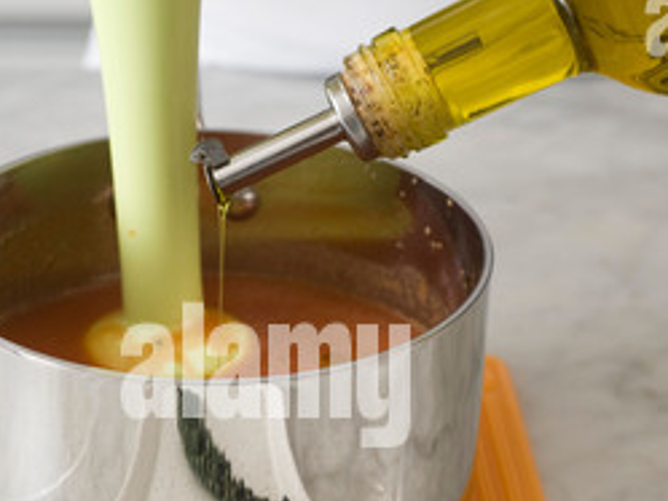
The metal pourer spout near (x=285, y=146) is approximately 10 mm in width.
Measured across, the glass bottle neck near (x=462, y=62) comes to 32 mm.
In the real scene, the metal pourer spout near (x=285, y=146) and the glass bottle neck near (x=462, y=62) are separated by 59 mm, point to point.
The longest visible dimension of the glass bottle neck near (x=462, y=62) is 65 mm.
